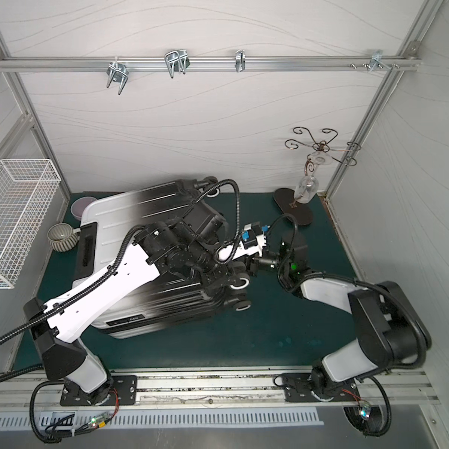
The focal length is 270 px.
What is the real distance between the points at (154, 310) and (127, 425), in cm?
31.1
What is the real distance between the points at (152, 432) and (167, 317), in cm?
28.5
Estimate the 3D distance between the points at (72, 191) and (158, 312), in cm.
80.0
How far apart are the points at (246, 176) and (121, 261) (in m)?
0.881
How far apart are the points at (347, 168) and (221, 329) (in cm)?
83.0
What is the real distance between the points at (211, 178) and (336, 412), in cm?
73.7
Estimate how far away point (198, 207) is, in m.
0.515
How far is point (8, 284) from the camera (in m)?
0.592
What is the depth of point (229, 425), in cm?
70.6
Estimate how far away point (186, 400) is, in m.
0.741
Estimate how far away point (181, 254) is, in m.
0.464
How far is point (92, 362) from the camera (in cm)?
55.1
